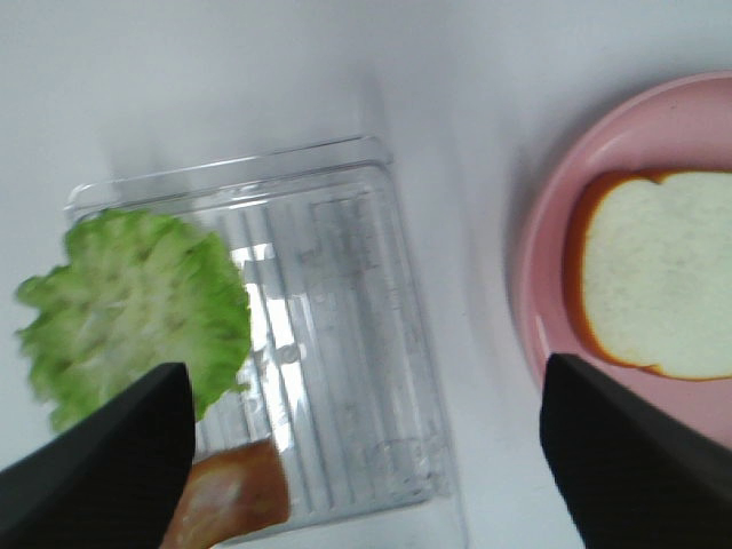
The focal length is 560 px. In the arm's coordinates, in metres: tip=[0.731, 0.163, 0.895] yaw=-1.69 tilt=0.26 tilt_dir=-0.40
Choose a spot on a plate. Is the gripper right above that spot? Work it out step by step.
Plate: at (675, 125)
Where the gripper would land: (333, 275)
Error right in the picture ≈ 0.166 m
Error up in the picture ≈ 0.077 m
Picture right, in the arm's axes = (cos(yaw), sin(yaw)) = (cos(-1.69), sin(-1.69)) = (-0.119, -0.993)
Picture up, in the arm's axes = (-sin(yaw), cos(yaw)) = (0.993, -0.119)
Move = error right · picture right + error up · picture up = 0.166 · (-0.119, -0.993) + 0.077 · (0.993, -0.119) = (0.057, -0.174) m
Target = tip + move = (0.731, 0.163) + (0.057, -0.174) = (0.788, -0.011) m
Length of the move = √(0.057² + (-0.174)²) = 0.183 m
Lined up (within 0.02 m)? 0.183 ≥ 0.02, so no
